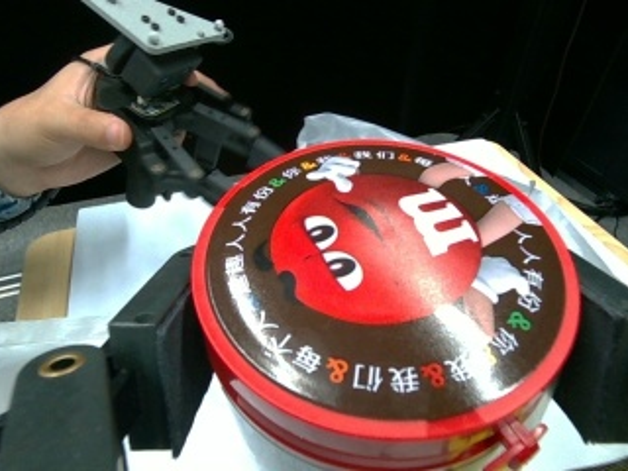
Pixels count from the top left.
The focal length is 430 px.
camera-to-pixel (x=108, y=228) distance: 0.436 m
camera-to-pixel (x=104, y=275) distance: 0.393 m
camera-to-pixel (x=191, y=269) distance: 0.084 m
